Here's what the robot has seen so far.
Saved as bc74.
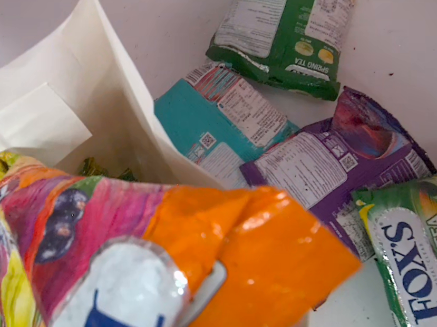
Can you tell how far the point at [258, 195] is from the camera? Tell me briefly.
Close to 7.9cm.
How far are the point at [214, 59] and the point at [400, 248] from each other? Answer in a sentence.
I get 23.4cm.
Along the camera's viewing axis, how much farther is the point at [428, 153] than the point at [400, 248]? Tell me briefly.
7.8cm farther.
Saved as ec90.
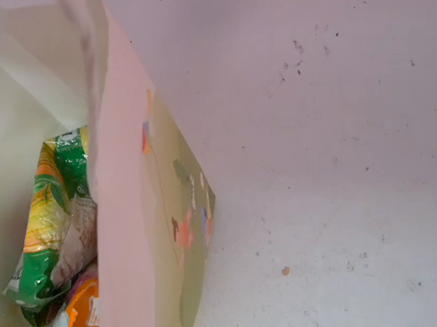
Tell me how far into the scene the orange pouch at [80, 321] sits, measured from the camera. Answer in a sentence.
It's 16.5cm away.
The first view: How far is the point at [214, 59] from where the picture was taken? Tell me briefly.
Close to 41.0cm.
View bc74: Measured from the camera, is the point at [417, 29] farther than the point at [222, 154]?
Yep
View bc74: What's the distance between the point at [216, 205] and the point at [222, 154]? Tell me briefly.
~28.2cm
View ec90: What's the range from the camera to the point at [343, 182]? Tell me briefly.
Depth: 38.8cm.
